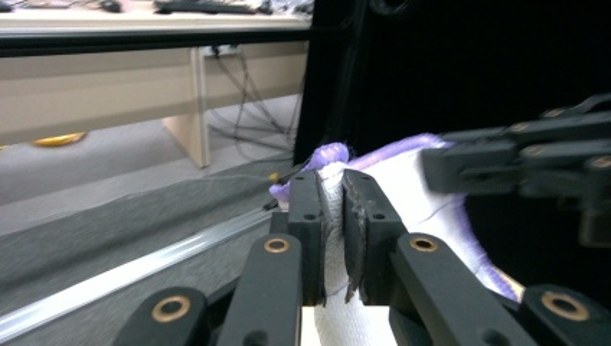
**Question:** distance the surface at <299, 166> and the surface at <85, 293>
(Unit: inches) Round it.
**Answer:** approximately 38 inches

**Question:** Please estimate how far the surface at <381, 22> lies from the surface at <437, 127>. (Unit: inches) Round it.
**Answer:** approximately 17 inches

**Question:** Give me the depth of the surface at <437, 127>. (Unit: inches) Round it.
**Answer:** approximately 43 inches

